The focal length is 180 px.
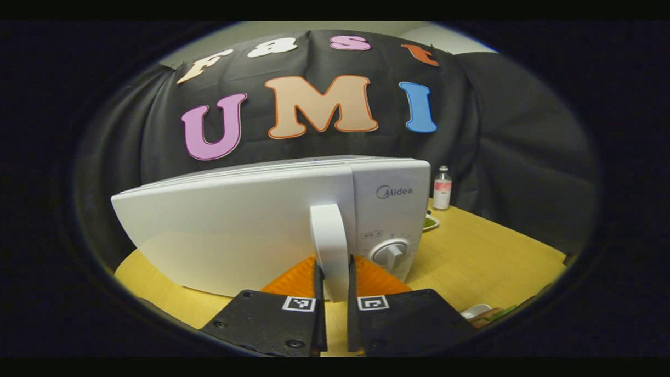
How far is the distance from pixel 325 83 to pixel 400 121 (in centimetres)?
30.4

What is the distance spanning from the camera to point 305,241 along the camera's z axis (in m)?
0.145

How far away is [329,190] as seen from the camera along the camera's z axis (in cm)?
13.5

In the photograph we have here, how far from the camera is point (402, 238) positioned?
0.164 meters

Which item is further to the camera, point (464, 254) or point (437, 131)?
point (437, 131)

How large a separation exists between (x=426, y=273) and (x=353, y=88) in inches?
24.89

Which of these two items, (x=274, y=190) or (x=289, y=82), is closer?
(x=274, y=190)

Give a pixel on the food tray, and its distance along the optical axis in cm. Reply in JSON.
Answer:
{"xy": [431, 222], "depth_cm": 42.9}

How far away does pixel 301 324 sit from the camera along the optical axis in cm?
5.0

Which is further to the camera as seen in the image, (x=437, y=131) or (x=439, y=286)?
(x=437, y=131)

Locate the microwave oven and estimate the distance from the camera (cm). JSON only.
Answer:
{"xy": [259, 222], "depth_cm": 13.5}

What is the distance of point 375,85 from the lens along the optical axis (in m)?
0.523

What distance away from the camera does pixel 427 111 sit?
54.6 cm

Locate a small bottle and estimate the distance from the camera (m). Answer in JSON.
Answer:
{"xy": [442, 188], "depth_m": 0.506}

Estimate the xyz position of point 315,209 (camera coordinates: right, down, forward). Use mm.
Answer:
(-15, 18, 132)

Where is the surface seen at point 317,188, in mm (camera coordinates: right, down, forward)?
(-14, 0, 134)

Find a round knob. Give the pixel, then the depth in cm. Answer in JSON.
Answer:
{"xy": [391, 254], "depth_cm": 15.2}

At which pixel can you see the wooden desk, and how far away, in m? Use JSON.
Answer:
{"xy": [478, 255], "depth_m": 0.249}

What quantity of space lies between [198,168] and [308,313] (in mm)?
671

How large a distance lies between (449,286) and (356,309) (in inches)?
9.85

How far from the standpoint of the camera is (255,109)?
0.481 meters

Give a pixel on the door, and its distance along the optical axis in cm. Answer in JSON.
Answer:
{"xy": [226, 233], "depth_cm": 13.6}

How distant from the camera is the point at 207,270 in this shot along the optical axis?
5.89 inches
